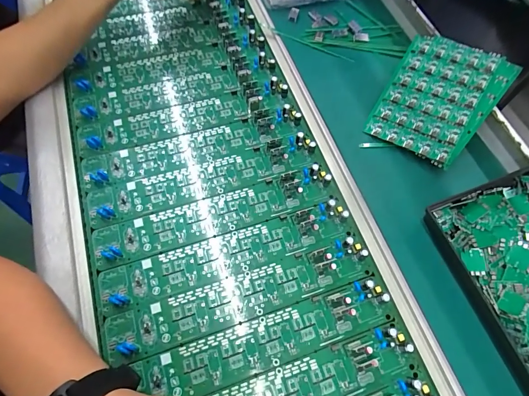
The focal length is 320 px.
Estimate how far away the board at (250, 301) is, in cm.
34.3
